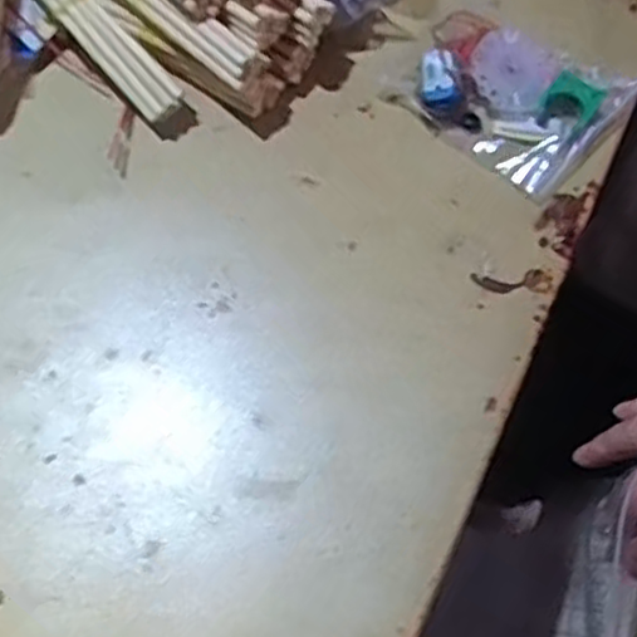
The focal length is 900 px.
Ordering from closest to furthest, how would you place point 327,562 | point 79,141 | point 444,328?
point 327,562 → point 444,328 → point 79,141

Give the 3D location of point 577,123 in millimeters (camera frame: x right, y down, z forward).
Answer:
(119, -90, 414)

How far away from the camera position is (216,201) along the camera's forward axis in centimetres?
41.5

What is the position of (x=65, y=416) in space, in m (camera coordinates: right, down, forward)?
(-0.106, 0.041, 0.382)

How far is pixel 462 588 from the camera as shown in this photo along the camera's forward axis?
104.2 cm

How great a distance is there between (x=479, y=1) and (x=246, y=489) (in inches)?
10.66

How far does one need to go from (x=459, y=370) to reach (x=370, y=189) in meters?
0.096

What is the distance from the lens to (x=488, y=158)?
412mm

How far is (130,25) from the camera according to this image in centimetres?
43.7

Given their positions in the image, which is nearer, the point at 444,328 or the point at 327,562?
the point at 327,562

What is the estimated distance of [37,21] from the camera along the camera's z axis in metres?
0.444

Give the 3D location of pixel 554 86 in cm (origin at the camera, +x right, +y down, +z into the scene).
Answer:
(10.9, -10.7, 41.8)

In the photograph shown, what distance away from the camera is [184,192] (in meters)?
0.419

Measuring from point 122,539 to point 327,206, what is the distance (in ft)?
0.557

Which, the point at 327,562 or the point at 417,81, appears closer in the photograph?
the point at 327,562

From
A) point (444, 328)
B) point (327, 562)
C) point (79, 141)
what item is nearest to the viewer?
point (327, 562)

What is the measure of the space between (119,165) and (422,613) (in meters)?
0.243

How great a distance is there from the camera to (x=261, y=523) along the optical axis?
0.361 m

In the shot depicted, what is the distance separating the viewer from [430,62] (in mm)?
420

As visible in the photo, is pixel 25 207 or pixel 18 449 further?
pixel 25 207

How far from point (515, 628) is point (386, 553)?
0.771 metres

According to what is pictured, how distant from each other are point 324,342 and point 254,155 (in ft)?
0.325

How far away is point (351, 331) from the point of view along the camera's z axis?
1.291 feet
